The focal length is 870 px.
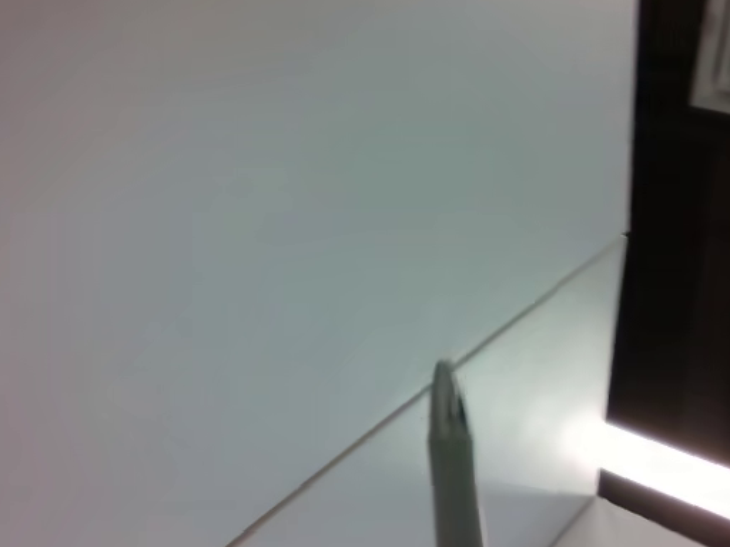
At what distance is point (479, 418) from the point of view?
2.816ft

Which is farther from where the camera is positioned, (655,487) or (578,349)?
(655,487)

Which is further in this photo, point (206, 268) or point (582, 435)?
point (582, 435)

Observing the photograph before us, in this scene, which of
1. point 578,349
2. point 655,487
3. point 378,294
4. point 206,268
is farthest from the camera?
point 655,487

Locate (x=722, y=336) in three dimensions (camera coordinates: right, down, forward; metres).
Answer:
(1.491, 0.266, 3.653)

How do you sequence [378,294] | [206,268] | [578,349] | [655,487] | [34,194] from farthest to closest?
[655,487]
[578,349]
[378,294]
[206,268]
[34,194]

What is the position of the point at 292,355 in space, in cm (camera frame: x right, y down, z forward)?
(-5.1, 5.8, 61.6)

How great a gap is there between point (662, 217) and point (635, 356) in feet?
2.151

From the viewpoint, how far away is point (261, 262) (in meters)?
0.573

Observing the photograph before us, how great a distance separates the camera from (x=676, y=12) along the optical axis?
354.7 cm

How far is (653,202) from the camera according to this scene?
149.25 inches

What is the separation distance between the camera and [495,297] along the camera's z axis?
83.0 cm

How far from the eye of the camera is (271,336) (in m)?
0.595

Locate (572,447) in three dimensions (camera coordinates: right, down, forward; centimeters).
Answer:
(25.6, 21.6, 107.4)

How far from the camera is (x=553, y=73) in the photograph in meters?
0.822

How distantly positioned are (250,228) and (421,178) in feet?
0.608

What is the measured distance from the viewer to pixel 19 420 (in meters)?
0.461

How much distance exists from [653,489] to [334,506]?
10.052 feet

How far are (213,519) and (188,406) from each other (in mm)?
91

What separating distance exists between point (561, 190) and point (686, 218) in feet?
9.979

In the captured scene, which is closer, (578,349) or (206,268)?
(206,268)

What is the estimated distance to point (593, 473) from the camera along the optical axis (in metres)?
1.147

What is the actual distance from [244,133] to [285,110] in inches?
1.48
